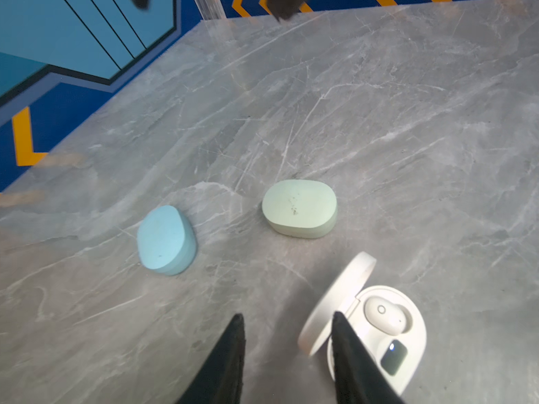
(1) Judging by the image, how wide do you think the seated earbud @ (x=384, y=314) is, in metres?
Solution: It's about 0.015 metres across.
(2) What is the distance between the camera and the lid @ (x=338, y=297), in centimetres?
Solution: About 12.1 centimetres from the camera.
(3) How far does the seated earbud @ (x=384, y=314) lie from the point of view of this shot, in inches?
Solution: Roughly 5.0 inches from the viewpoint.
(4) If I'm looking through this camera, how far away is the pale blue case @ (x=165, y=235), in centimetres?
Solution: Its depth is about 19.3 centimetres.
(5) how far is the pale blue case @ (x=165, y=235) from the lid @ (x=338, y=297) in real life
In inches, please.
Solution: Straight line: 5.9 inches.
